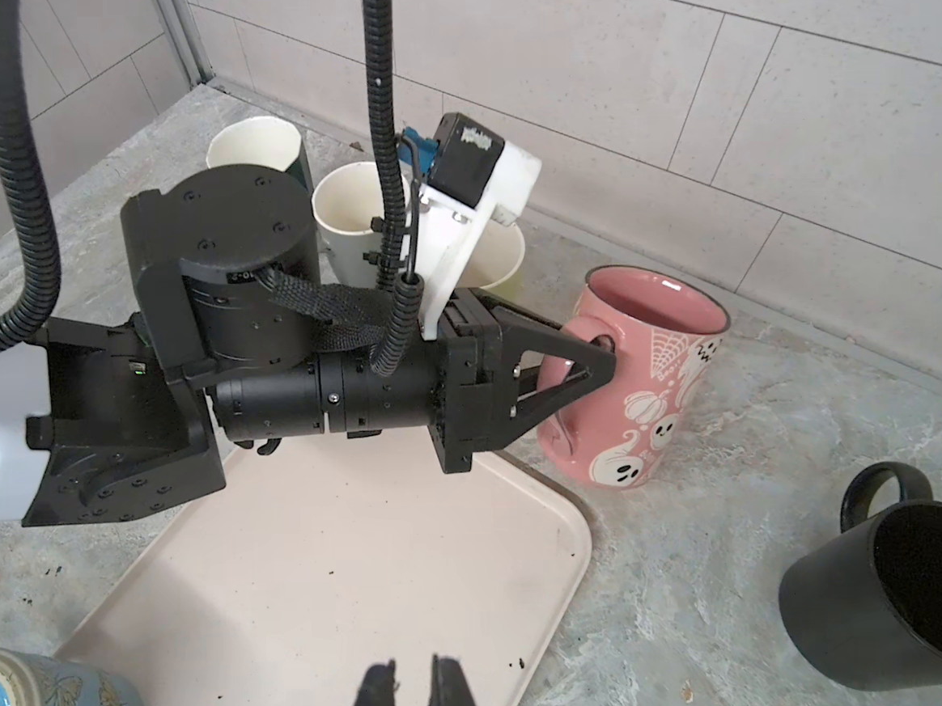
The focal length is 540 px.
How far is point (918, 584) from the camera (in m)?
0.33
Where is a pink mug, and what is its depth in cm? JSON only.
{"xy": [604, 438], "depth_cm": 32.7}
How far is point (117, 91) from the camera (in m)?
0.71
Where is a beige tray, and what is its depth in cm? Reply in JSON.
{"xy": [350, 560], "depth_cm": 40.0}
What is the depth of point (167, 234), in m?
0.20
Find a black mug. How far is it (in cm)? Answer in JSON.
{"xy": [889, 623], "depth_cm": 27.4}
